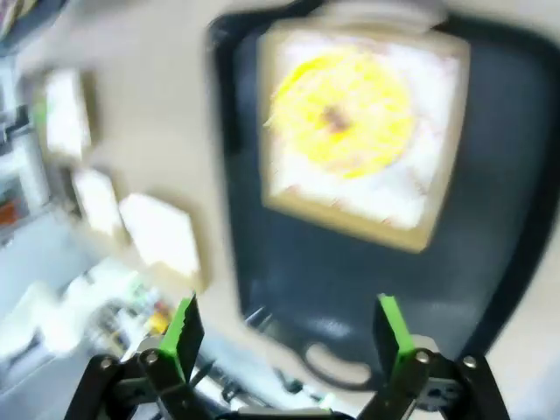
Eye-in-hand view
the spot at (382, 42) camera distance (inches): 6.8
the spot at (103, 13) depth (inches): 13.6
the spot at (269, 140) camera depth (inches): 9.8
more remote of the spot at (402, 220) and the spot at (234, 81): spot at (234, 81)
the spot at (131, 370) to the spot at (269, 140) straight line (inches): 7.8
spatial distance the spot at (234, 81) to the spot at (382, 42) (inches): 5.7
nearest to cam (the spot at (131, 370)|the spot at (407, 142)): spot at (131, 370)
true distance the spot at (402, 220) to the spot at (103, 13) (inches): 18.8
